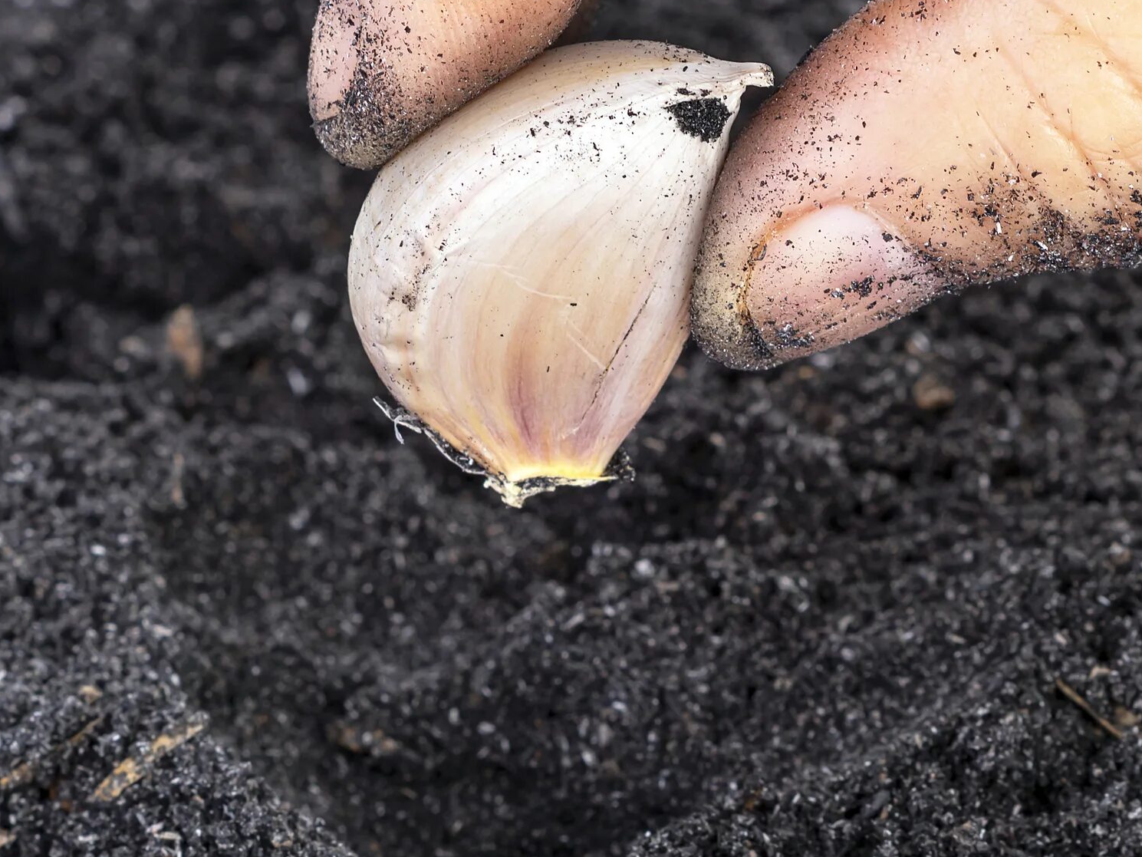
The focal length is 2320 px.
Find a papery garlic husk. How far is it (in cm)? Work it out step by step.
Position in the image: (547, 254)
Edges: (446, 448), (658, 42)
Span in the image = √((658 - 446)² + (448 - 42)²) = 458 px
Physical span ≈ 3.0 cm
Depth = focal length · physical span / span in the image = 2320 · 3.0 / 458 = 15.2 cm
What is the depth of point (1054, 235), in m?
0.15
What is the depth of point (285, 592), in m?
0.19
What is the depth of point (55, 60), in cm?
21.7
